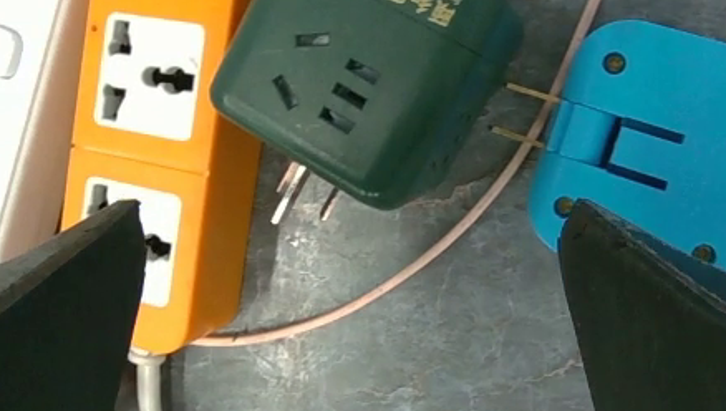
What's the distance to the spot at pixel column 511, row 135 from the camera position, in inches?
approx. 7.7 inches
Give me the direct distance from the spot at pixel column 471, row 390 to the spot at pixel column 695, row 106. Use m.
approx. 0.103 metres
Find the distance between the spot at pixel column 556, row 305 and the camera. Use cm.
approx. 21.0 centimetres
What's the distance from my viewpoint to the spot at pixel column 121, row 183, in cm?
approx. 21.3 centimetres
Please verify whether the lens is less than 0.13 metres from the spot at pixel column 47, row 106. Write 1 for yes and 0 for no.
0
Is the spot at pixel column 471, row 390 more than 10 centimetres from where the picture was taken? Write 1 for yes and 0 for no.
1
